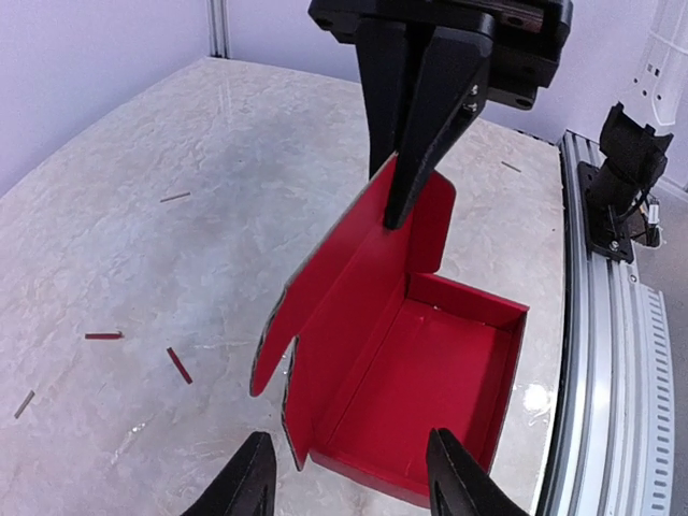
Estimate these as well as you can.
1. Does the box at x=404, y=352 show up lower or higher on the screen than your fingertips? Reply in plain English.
In the 2D image, the box at x=404, y=352 appears higher than the fingertips.
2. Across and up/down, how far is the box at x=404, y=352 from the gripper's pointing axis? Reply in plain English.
You'd move 3.3 cm to the right and 5.1 cm down.
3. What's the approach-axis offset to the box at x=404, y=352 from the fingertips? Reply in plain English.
10.1 cm along the approach axis.
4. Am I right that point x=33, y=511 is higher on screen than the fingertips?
No.
